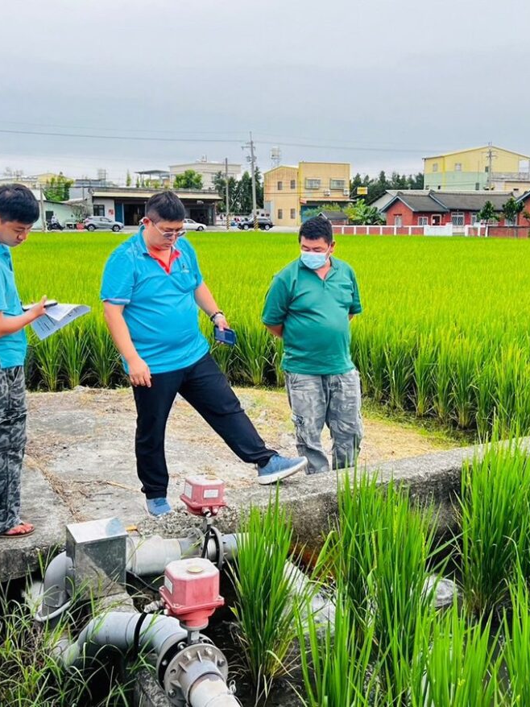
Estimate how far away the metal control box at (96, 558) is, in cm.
221.1
